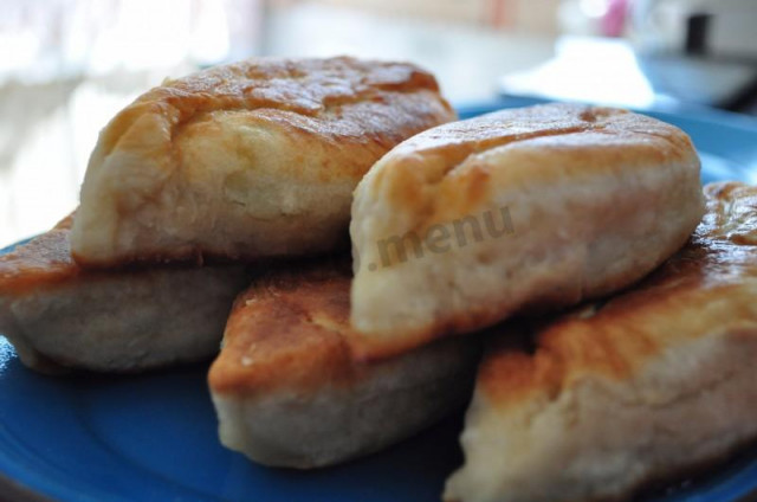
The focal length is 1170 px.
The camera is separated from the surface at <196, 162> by 28.1 cm.
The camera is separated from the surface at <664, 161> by 26.4 cm.
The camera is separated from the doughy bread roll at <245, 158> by 28.4 cm.
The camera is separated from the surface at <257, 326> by 27.0 cm.
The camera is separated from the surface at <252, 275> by 30.2 cm.
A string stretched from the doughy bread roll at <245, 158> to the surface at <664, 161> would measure 9.9 cm.
